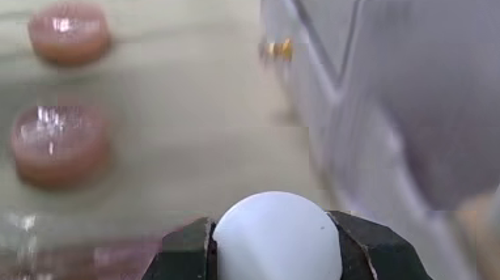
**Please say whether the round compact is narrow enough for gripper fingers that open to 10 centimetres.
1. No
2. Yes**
2

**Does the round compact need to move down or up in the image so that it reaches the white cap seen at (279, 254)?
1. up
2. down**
2

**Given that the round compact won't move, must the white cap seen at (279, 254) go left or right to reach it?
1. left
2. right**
1

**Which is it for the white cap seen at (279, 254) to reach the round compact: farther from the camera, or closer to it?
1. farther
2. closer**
1

